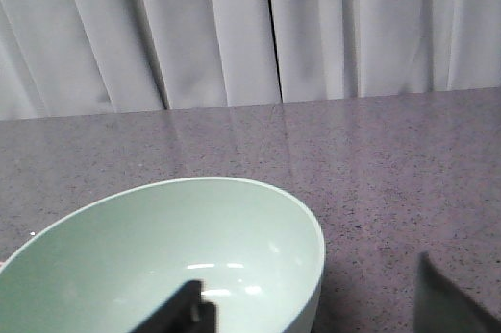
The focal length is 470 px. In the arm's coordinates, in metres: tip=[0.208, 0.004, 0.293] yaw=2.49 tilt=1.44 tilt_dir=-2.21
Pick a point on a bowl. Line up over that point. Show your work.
Bowl: pixel (90, 277)
Going straight down, the gripper lands: below the image
Gap right in the image ≈ -0.171 m
Gap up in the image ≈ 0.181 m
Image right, in the arm's axes = (cos(yaw), sin(yaw)) = (cos(2.49), sin(2.49)) = (-0.795, 0.606)
Image up, in the arm's axes = (-sin(yaw), cos(yaw)) = (-0.606, -0.795)
Move = gap right · image right + gap up · image up = -0.171 · (-0.795, 0.606) + 0.181 · (-0.606, -0.795) = (0.026, -0.248) m
Target = tip + move = (0.208, 0.004) + (0.026, -0.248) = (0.234, -0.244) m
Length of the move = √(0.026² + (-0.248)²) = 0.249 m
Lined up before the move (within 0.02 m)? 0.249 ≥ 0.02, so no
